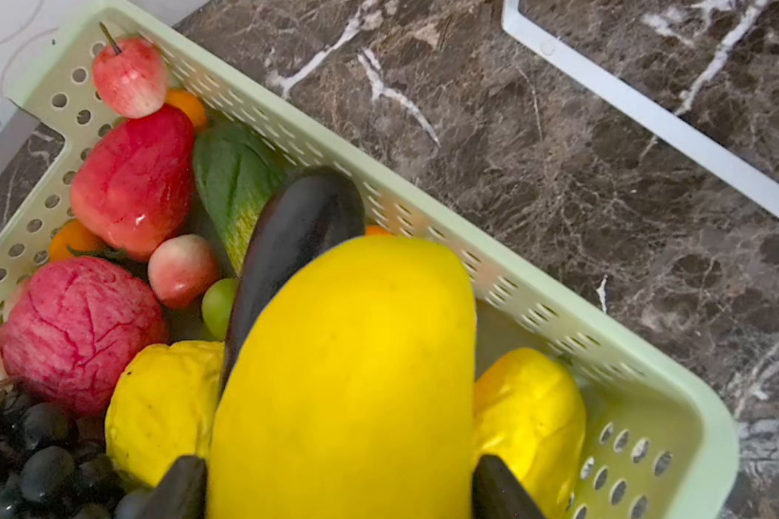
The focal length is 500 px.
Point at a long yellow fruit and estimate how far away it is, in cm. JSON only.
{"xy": [325, 389], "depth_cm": 7.7}
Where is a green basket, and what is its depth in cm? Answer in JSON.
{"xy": [659, 469], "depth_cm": 15.1}
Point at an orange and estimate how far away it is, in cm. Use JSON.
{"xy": [177, 97], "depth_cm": 26.2}
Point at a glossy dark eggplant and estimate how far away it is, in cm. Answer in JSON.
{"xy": [310, 217], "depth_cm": 18.0}
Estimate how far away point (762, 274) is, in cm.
21.7
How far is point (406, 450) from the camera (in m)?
0.076
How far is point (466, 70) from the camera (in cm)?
27.2
